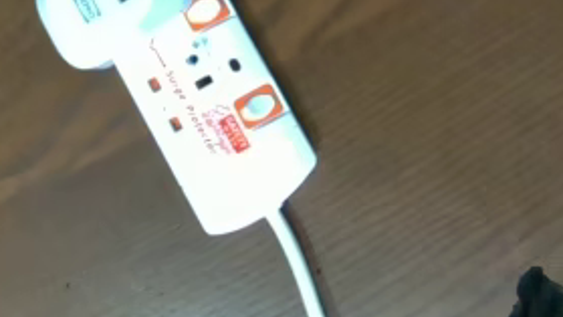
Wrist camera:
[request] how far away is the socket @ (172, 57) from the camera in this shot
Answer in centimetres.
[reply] about 31.7 cm
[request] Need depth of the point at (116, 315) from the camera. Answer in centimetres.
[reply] about 35.5 cm
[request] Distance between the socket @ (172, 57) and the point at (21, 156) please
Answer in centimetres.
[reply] about 10.8 cm
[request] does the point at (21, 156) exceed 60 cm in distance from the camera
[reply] nope
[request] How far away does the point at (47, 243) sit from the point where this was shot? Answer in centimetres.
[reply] about 35.2 cm
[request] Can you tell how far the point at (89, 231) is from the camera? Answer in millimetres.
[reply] about 351 mm
